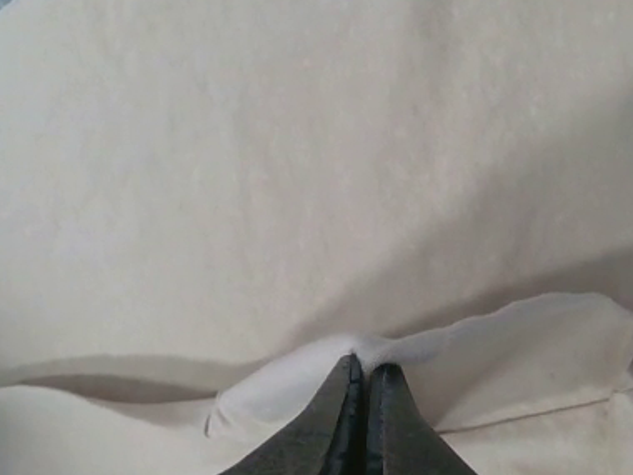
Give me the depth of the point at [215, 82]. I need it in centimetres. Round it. About 33 centimetres.
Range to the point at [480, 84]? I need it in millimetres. About 244 millimetres.
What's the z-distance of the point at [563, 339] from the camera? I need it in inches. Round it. About 9 inches.
